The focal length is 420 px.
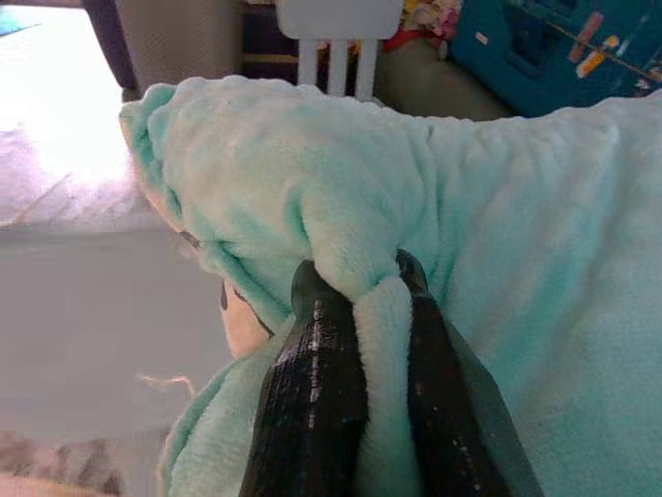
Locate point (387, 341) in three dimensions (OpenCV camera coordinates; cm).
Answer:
(0.8, 1.4, 6.4)

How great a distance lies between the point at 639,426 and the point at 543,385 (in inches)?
0.69

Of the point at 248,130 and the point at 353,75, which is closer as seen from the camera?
the point at 248,130

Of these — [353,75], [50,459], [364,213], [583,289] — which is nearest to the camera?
[364,213]

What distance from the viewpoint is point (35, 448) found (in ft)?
2.459

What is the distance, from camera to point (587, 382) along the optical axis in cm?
8.8

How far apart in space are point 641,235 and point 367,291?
9.2 cm

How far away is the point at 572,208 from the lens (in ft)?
0.416

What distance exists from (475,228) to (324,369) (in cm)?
8.0

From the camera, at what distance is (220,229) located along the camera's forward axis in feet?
0.376

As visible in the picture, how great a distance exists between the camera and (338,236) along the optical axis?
2.99 inches

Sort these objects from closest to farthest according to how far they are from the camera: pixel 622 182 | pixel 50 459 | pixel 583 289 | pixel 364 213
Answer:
pixel 364 213 → pixel 583 289 → pixel 622 182 → pixel 50 459

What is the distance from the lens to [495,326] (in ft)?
0.342

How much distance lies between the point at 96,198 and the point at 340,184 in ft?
4.321

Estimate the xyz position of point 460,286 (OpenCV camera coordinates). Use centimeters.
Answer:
(3.4, 1.1, 11.4)

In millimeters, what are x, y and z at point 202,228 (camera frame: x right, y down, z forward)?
(-39, -6, 123)

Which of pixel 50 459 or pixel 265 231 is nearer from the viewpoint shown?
pixel 265 231

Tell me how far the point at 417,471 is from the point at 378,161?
72 millimetres

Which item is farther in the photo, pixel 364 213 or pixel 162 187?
pixel 162 187

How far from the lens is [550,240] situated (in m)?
0.119

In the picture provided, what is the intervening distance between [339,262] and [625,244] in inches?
3.49

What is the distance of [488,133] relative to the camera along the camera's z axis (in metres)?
0.142

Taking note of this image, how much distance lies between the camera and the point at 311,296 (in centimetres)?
7.3
